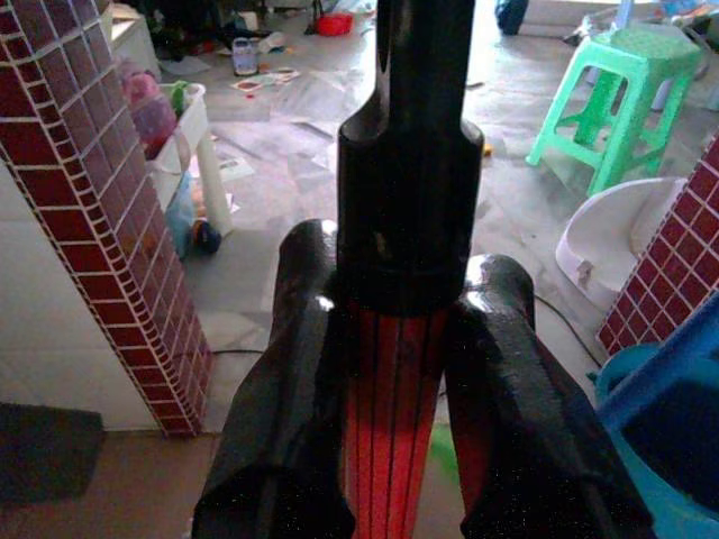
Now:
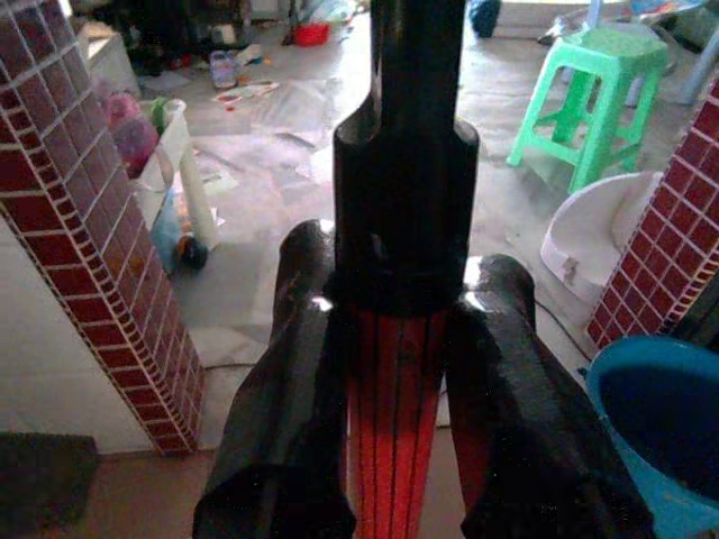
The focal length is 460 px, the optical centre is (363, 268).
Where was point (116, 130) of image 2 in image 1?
[135, 110]
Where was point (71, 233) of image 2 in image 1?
[86, 209]
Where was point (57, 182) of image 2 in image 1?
[74, 158]
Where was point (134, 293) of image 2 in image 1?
[145, 273]
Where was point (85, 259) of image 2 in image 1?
[99, 237]
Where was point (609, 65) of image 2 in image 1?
[637, 67]
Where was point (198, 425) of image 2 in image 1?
[203, 408]
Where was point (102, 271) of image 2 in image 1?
[115, 249]
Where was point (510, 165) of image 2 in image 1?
[529, 165]
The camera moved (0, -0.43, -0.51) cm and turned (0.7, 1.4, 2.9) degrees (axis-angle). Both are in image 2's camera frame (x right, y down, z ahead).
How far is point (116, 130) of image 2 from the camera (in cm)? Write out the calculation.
Same point in image 1: (135, 110)
Lens distortion: small
With the camera's turn undone = (135, 110) rotated by (-0.7, -1.4, -2.9) degrees = (114, 126)
Parallax in y = 126 − 130 = -4 px, too small to triangulate
Estimated depth ≈ 76.9 cm
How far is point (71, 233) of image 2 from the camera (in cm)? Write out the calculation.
Same point in image 1: (86, 209)
Lens distortion: small
With the camera's turn undone = (86, 209) rotated by (-0.7, -1.4, -2.9) degrees = (68, 228)
Parallax in y = 228 − 233 = -5 px, too small to triangulate
Estimated depth ≈ 50.1 cm
